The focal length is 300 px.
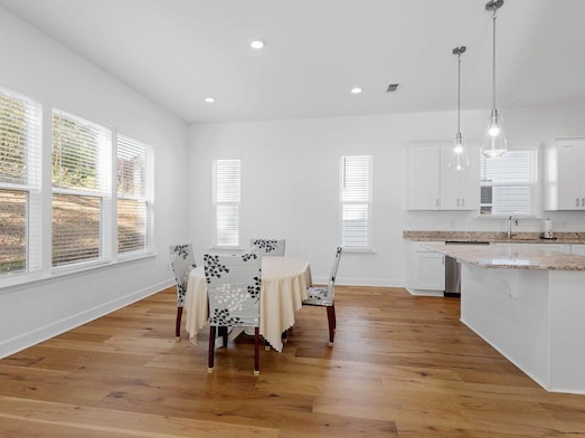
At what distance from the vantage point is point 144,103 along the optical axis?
169 inches

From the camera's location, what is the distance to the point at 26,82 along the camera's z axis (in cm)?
260

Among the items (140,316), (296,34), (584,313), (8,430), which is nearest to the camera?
(8,430)

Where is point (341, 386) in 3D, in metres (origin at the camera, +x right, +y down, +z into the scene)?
(0.35, 1.20, 2.20)

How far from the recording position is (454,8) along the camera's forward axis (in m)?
2.46

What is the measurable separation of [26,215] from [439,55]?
4.37m

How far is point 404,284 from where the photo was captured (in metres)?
5.16

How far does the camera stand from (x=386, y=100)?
4484 mm

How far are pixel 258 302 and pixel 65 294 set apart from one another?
225 centimetres

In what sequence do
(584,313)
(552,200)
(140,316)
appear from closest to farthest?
(584,313) → (140,316) → (552,200)

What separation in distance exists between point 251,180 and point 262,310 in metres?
3.42

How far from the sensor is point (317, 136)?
534 cm

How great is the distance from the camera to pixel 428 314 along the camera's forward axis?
3.84 meters

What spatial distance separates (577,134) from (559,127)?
25 cm

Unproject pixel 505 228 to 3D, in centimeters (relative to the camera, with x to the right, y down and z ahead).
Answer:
(339, 15, 496)

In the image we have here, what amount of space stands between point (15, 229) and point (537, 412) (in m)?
4.16

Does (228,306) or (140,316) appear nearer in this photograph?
(228,306)

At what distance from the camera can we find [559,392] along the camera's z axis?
7.10 feet

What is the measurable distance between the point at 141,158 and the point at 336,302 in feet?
11.5

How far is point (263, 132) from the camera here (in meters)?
5.43

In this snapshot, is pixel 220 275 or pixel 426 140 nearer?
pixel 220 275

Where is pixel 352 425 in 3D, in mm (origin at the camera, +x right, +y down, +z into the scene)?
(348, 1206, 1797)

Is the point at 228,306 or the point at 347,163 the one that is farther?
the point at 347,163
